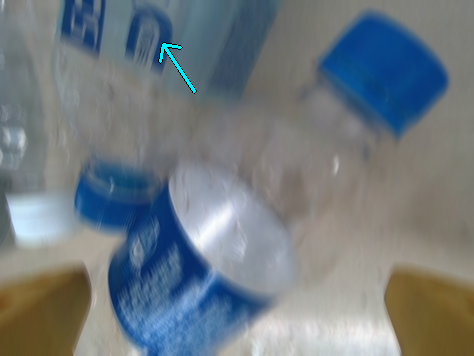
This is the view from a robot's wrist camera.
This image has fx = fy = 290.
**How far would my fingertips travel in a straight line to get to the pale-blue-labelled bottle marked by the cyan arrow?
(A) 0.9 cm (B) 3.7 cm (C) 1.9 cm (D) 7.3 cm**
(D) 7.3 cm

